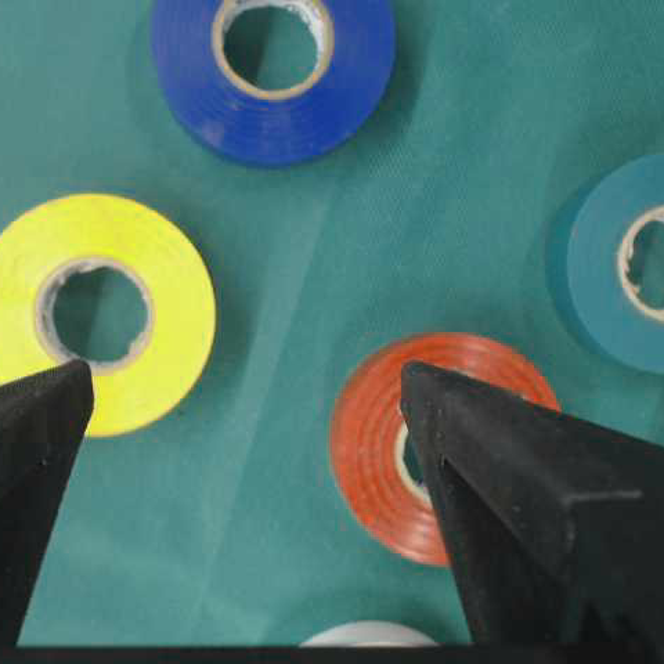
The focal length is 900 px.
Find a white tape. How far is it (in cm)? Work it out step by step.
Location: (367, 635)
Edges: (317, 633), (425, 633)
Apparent span = 425 - 317 = 108 px
Physical span ≈ 3.5 cm
Depth = focal length · physical span / apparent span = 900 · 3.5 / 108 = 29.2 cm
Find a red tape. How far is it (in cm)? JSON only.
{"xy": [379, 455], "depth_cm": 27.6}
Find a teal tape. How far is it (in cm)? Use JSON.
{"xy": [641, 270], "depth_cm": 28.9}
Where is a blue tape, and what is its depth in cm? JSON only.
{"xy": [273, 62], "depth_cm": 27.7}
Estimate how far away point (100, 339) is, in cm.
28.3
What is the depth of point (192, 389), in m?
0.29
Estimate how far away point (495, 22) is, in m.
0.28
